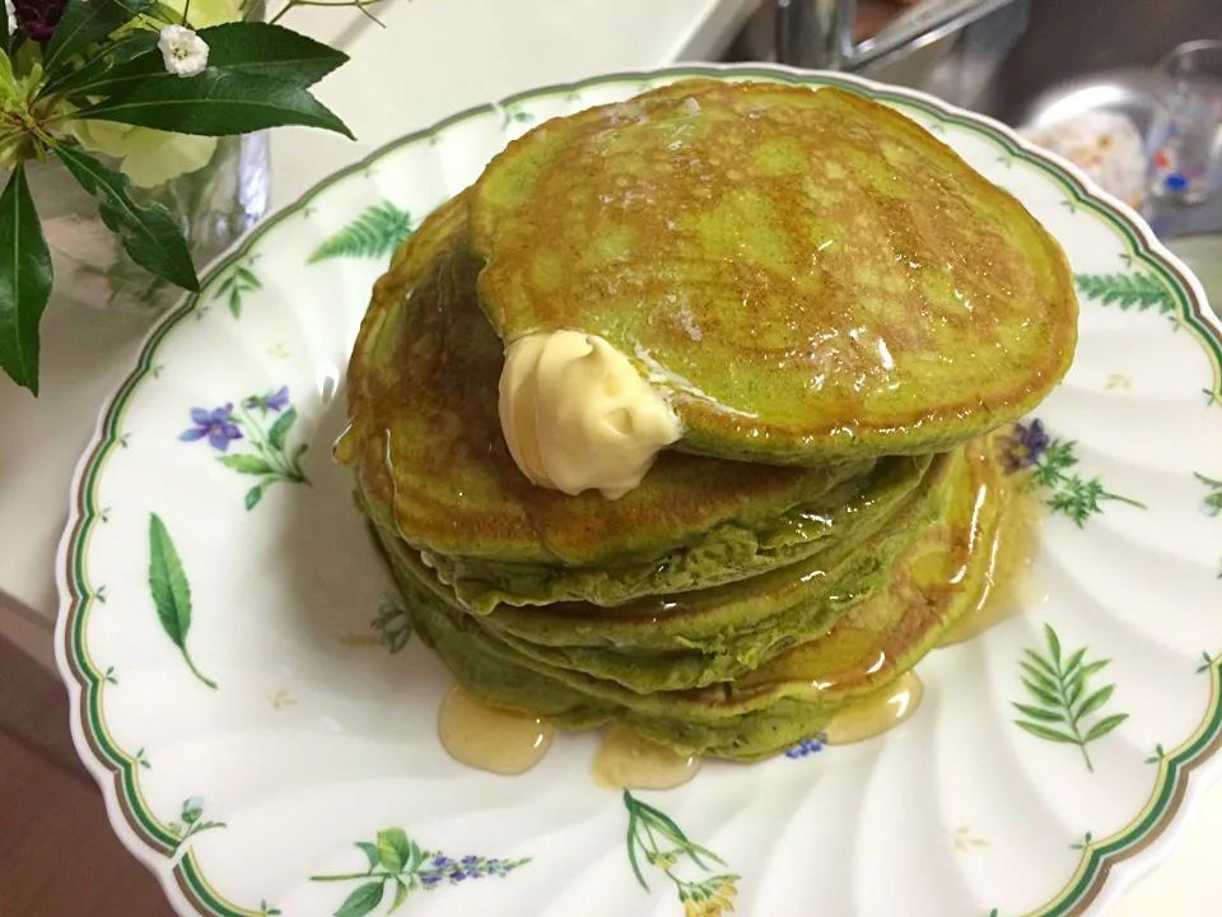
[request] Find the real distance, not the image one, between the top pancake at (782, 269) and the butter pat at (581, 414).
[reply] 5.3 cm.
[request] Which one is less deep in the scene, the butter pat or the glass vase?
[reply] The butter pat.
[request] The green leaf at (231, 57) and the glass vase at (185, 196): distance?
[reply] 6.8 cm.
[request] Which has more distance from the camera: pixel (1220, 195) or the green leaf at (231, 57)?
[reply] Pixel (1220, 195).
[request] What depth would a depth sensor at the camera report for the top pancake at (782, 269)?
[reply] 30.2 cm.
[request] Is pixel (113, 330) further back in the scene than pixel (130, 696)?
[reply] Yes.
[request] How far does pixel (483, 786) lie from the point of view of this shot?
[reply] 33.4 cm.
